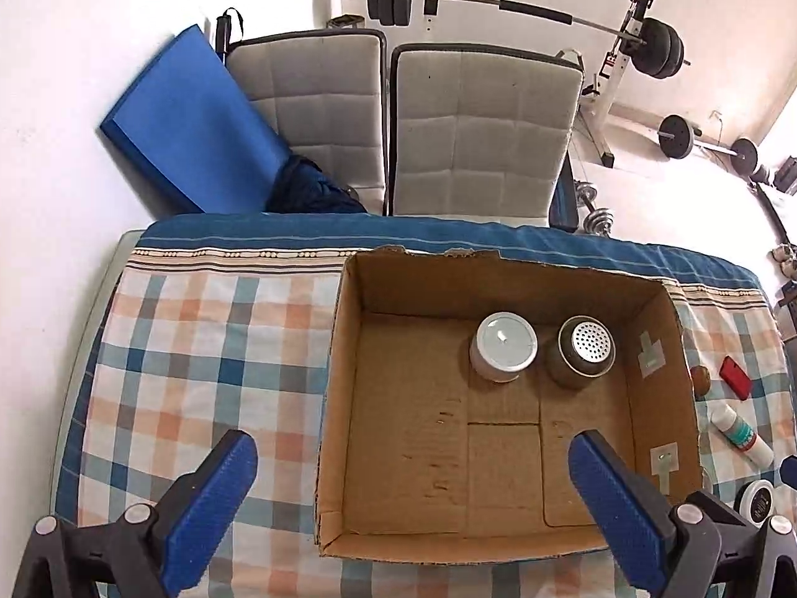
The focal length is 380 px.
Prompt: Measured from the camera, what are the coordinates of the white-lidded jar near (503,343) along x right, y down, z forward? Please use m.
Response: (0.087, 0.022, 0.347)

